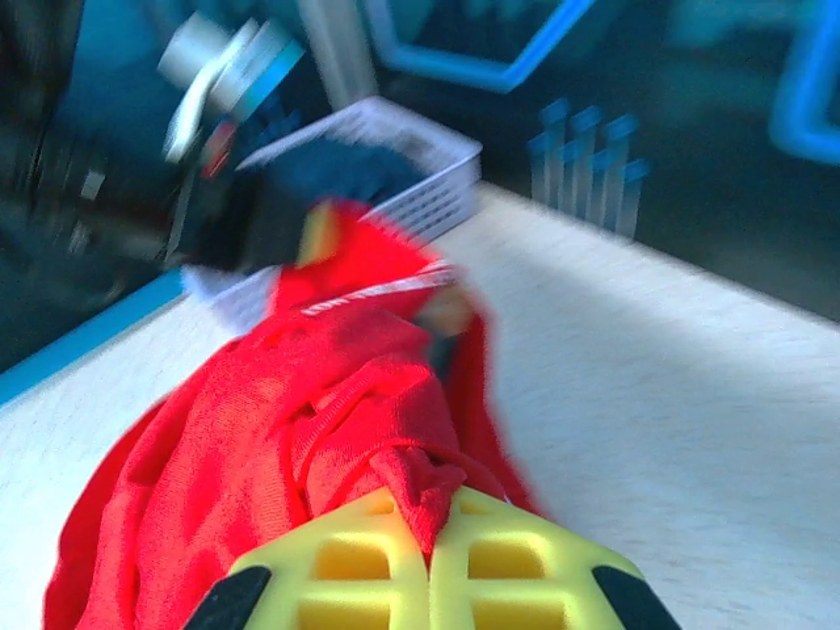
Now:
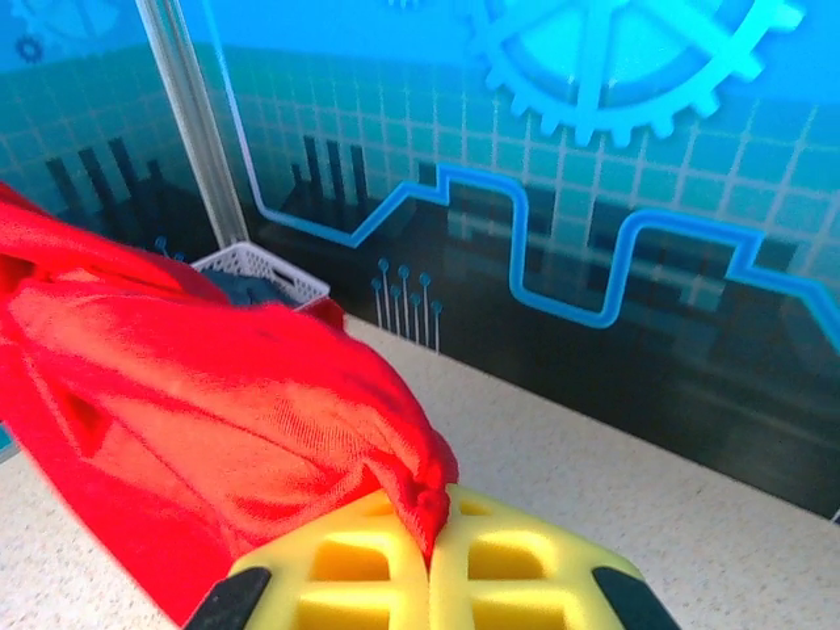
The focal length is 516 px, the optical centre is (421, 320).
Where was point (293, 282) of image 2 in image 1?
[427, 148]
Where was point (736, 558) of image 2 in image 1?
out of view
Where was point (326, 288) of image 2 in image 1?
[473, 151]
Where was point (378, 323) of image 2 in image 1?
[545, 200]
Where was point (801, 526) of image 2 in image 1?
out of view
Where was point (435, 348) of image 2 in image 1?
[627, 234]
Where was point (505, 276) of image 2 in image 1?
[779, 103]
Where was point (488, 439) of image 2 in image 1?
[711, 367]
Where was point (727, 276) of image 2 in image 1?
out of view
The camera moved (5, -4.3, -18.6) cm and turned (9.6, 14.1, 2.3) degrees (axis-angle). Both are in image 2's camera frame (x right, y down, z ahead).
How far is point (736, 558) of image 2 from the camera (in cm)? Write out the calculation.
In image 1: out of view, so can't triangulate
Depth ≈ 50.7 cm
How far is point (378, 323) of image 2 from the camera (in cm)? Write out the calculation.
In image 1: (545, 200)
Lens distortion: small
Without the rotation = (545, 200) rotated by (-9.6, -14.1, -2.3) degrees = (411, 289)
Disparity in y = 289 − 323 = -34 px
Pixels from centre = 289 − 320 = -31 px
Depth = (focal length × move down − pixels from centre × move ahead) ÷ disparity = (516 × (-4.3) − (-31) × (-18.6)) ÷ (-34) = (-2218.8 − 576.6) ÷ (-34) = -2795.4 ÷ (-34) = 82.2 cm
